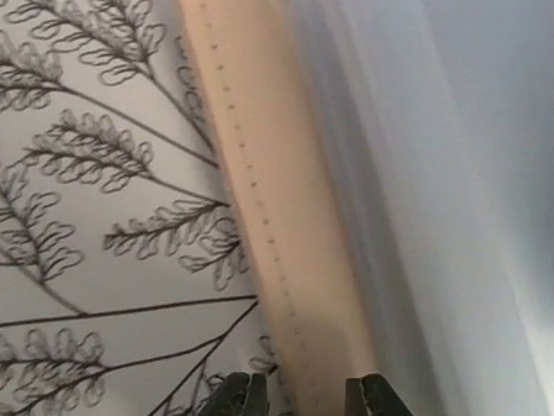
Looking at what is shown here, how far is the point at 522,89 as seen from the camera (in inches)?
3.77

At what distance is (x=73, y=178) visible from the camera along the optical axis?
0.298ft

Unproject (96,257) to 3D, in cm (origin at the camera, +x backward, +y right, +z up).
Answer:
(-9.2, -2.6, -0.7)

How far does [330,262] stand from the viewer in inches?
4.05

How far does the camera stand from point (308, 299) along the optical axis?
0.335 ft

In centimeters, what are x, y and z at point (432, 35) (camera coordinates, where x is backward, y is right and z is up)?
(-8.9, 2.2, 2.5)

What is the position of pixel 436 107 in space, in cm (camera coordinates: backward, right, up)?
(-8.9, 2.3, 1.4)

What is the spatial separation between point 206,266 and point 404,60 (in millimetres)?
43

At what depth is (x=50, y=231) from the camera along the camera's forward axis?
0.295 feet

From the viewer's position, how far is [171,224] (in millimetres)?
96

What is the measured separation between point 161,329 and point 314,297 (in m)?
0.025

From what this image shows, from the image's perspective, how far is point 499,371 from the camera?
3.67 inches

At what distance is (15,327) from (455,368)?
63mm

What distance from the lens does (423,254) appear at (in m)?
0.090

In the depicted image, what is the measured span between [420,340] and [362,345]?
0.013 m

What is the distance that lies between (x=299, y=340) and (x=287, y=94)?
0.129 ft

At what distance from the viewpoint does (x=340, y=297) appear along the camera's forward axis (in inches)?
4.08
